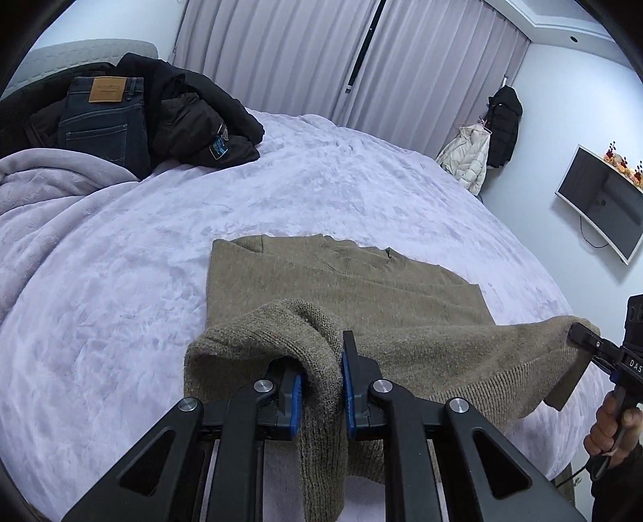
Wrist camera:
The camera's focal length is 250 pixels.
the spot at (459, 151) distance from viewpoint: 5.5 feet
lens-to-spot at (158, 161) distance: 1.5 feet
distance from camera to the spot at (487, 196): 5.8 feet
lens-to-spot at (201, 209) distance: 1.3 feet
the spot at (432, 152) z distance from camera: 5.9 feet
